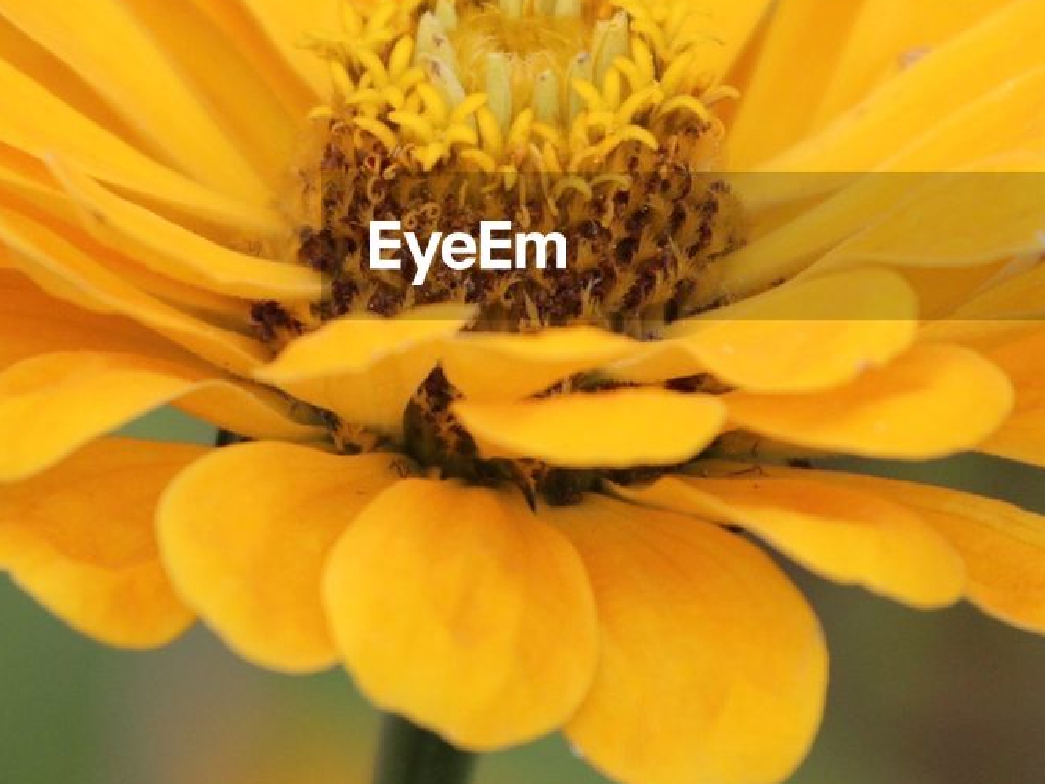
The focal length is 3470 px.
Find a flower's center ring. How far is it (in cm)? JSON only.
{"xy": [527, 141], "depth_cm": 15.9}
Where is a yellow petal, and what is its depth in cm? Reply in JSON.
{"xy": [1037, 46], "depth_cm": 16.0}
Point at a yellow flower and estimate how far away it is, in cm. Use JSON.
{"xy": [578, 107], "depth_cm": 16.2}
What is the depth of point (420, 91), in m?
0.160
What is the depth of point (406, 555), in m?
0.135
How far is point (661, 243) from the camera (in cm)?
16.2
